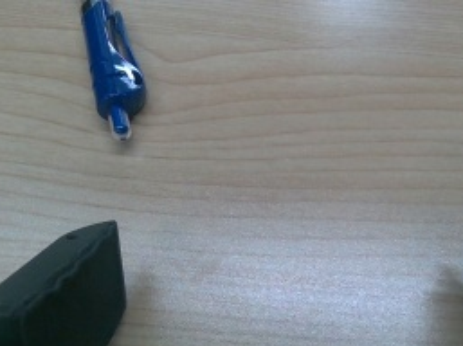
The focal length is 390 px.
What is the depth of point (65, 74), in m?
0.137
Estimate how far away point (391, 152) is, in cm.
12.2
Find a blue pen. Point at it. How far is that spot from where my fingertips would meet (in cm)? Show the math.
Where the fingertips would meet: pixel (296, 238), depth ≈ 11.2 cm
Blue pen: pixel (114, 67), depth ≈ 12.6 cm
Ahead = object depth − fingertip depth = 12.6 − 11.2 = 1.4 cm
Right of the fingertips ≈ -5.8 cm
Down from the fingertips ≈ -5.4 cm
Total distance = √(ahead² + right² + down²) = √(1.4² + (-5.8)² + (-5.4)²) = 8.0 cm
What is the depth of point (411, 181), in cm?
11.7
